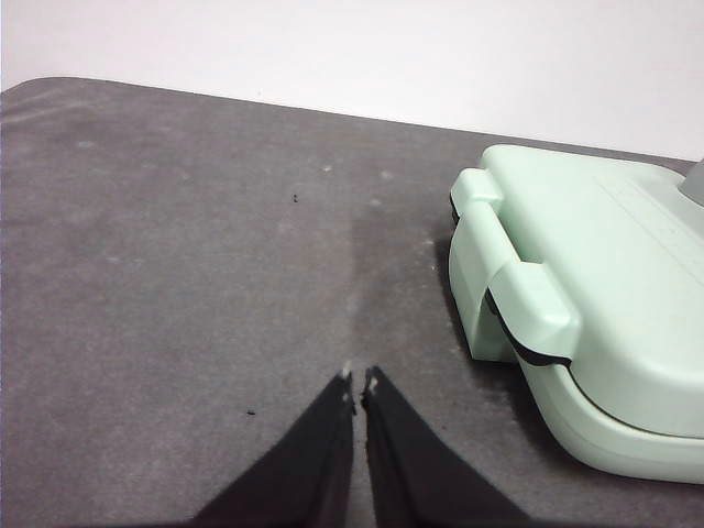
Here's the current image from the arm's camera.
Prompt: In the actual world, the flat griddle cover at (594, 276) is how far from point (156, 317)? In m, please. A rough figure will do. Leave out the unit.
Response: 0.24

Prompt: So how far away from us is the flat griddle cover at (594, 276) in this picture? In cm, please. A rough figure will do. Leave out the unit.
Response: 24

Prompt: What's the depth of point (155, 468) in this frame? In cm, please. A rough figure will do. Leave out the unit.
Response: 22

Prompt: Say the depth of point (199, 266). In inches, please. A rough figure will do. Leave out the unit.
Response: 14

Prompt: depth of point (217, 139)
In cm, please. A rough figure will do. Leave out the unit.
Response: 55

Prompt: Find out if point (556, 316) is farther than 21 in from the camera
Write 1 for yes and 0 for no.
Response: 0

